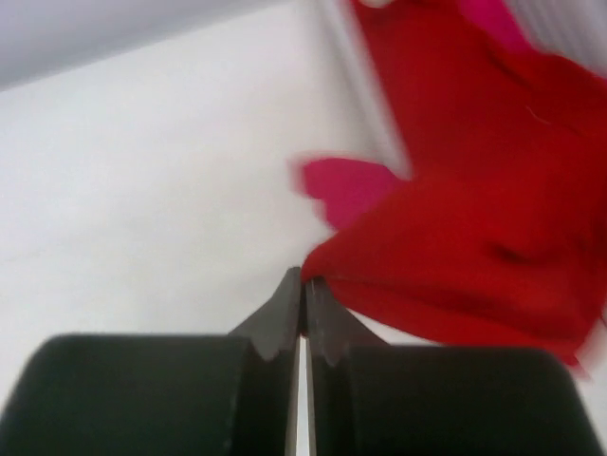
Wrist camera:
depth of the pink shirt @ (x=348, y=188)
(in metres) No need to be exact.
0.46 m
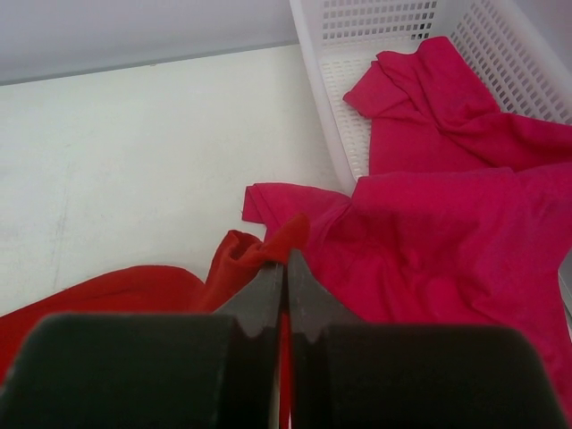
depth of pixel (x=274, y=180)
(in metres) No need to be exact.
0.43 m
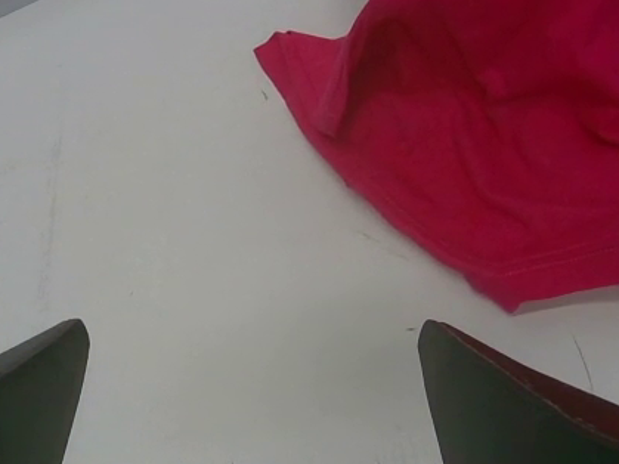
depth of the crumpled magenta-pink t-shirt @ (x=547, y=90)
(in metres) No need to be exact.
0.38 m
